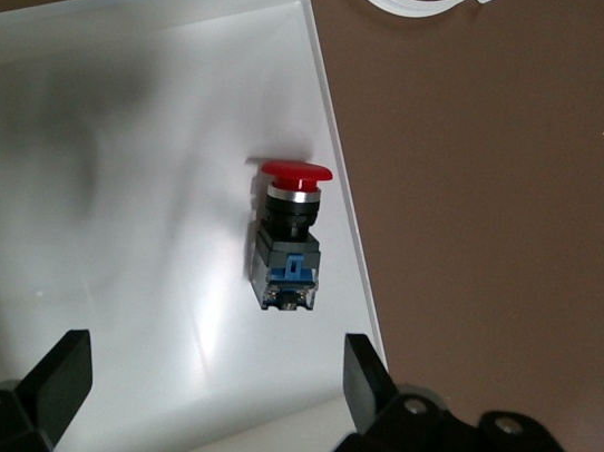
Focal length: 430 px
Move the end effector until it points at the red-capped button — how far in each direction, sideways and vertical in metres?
right by 0.036 m, up by 0.058 m
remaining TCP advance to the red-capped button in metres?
0.067 m
